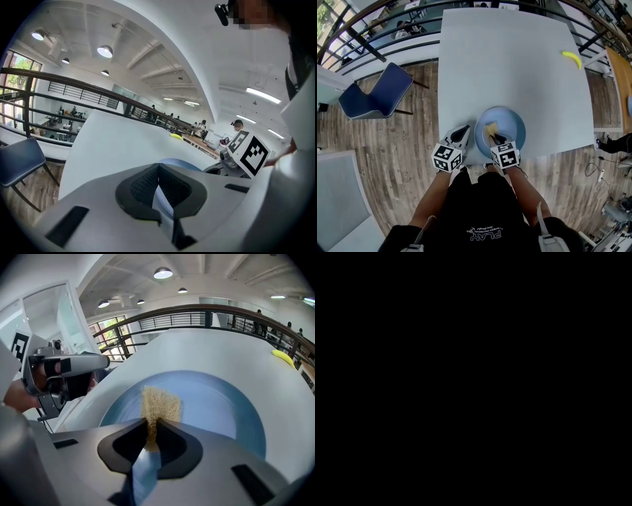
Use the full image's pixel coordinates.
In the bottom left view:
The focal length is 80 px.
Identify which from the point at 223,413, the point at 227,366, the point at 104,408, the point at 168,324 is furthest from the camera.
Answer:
the point at 168,324

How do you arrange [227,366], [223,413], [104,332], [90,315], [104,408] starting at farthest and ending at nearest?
[90,315] → [104,332] → [227,366] → [104,408] → [223,413]

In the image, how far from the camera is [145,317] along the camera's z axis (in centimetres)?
86.1

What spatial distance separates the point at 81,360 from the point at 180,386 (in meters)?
0.19

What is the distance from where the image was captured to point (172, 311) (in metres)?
0.72

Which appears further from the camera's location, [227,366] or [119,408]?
[227,366]

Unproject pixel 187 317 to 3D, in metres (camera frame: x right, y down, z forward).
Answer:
(2.244, -4.636, 4.895)

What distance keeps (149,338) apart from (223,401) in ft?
22.51

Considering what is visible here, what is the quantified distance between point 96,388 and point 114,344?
21.523 ft

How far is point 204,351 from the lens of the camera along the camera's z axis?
29.7 cm

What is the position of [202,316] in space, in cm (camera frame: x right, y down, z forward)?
(319.4, -438.3, 434.1)

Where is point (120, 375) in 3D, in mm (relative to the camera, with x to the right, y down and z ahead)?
(-126, -15, 258)

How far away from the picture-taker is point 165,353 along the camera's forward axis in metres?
0.33

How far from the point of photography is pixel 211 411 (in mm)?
127

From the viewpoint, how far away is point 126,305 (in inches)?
138.08

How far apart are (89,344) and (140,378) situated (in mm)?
2036

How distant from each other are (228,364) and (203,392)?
17.6 centimetres

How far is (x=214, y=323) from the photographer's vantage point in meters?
3.72

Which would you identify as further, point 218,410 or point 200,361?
point 200,361

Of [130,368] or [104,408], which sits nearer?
[104,408]

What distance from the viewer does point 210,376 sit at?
0.489 ft

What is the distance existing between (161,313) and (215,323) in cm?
520.0

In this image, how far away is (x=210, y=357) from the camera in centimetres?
26.0
